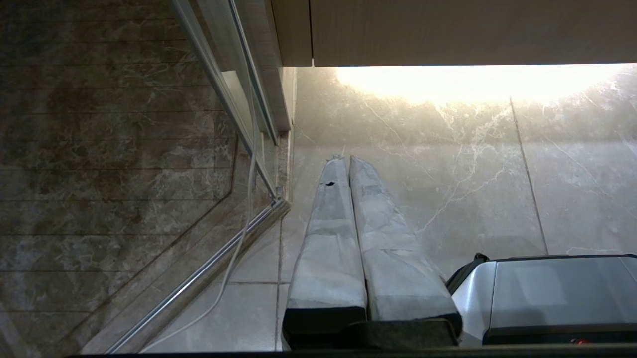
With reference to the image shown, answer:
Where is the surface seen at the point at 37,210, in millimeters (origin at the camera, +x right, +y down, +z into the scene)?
(-568, 55, 664)

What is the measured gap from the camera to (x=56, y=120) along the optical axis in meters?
0.744

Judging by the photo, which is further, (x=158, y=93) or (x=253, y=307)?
(x=158, y=93)

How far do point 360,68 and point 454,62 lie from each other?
0.274m

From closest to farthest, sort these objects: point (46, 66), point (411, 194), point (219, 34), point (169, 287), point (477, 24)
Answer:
point (219, 34) < point (477, 24) < point (169, 287) < point (411, 194) < point (46, 66)

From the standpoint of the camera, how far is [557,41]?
0.530 metres

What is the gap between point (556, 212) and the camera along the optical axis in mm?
655

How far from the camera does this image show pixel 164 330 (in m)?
0.594

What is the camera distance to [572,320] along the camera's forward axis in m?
0.402

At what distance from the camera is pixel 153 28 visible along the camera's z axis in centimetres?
82.8

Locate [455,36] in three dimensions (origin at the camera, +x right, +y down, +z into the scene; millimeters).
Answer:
(232, -241, 518)

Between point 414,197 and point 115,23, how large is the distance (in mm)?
869

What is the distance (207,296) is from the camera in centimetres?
61.3

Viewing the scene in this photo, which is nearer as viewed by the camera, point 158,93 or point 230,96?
point 230,96

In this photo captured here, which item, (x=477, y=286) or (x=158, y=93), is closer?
(x=477, y=286)

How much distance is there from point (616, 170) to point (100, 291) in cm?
108.5

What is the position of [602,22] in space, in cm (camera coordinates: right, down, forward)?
(45.6, -25.3, 49.8)

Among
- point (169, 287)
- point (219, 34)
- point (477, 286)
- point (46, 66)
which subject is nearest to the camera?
point (219, 34)

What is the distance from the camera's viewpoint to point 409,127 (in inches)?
29.07

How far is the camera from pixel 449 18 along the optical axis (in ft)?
1.596

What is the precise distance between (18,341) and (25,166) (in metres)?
0.355

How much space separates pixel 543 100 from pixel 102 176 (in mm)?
1011

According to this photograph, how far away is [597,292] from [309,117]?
59.3cm
